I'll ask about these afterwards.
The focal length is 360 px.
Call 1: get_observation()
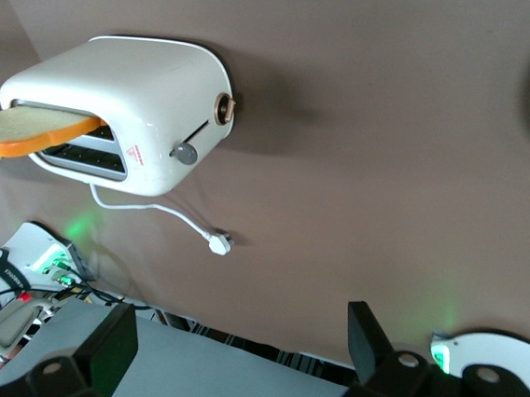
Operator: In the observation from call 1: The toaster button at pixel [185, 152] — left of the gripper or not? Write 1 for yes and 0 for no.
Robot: 1
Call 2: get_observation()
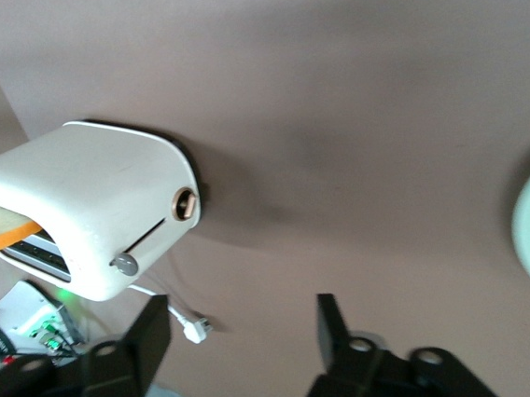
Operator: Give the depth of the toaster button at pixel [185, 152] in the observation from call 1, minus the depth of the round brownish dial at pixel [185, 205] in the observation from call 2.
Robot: -0.055 m
